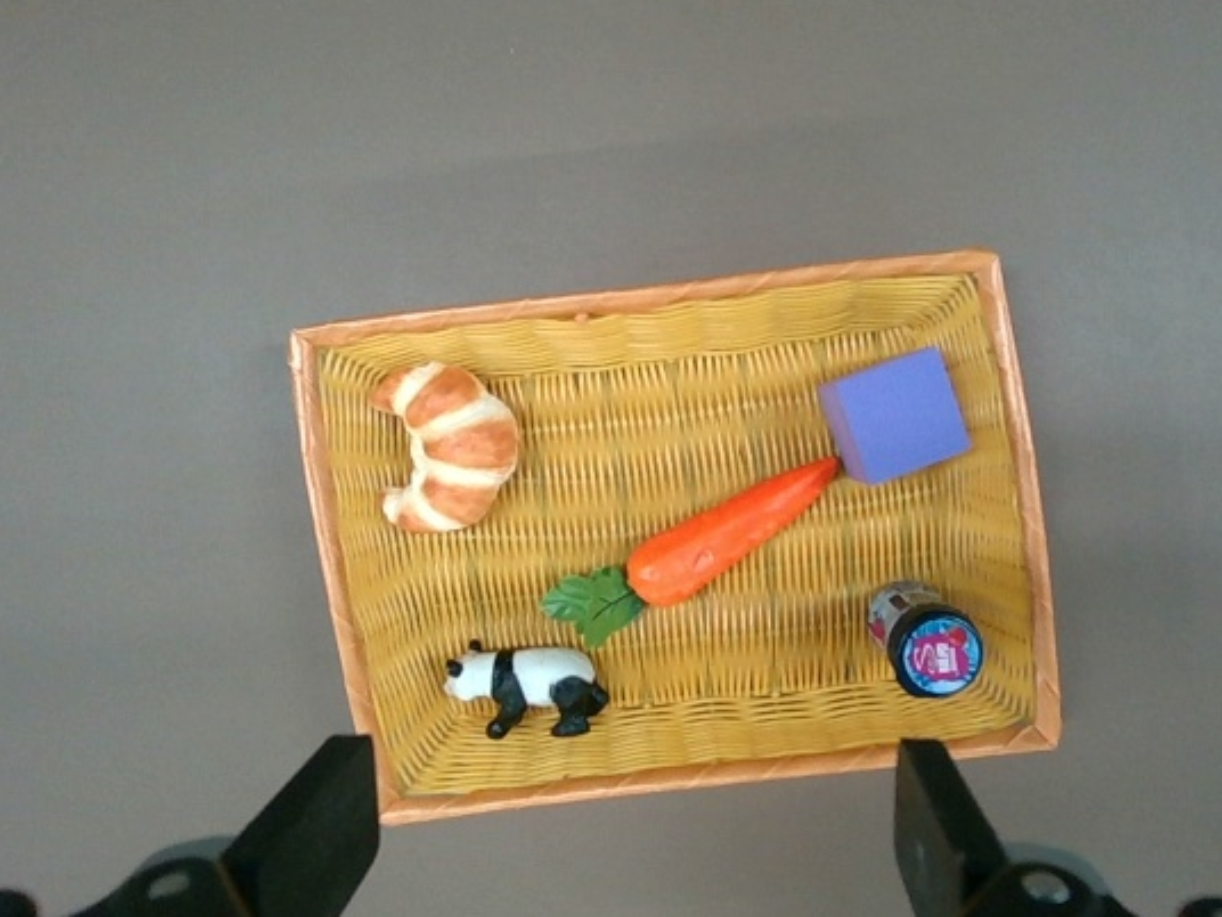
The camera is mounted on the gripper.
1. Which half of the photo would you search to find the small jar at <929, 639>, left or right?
right
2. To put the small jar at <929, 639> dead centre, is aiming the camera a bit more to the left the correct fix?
no
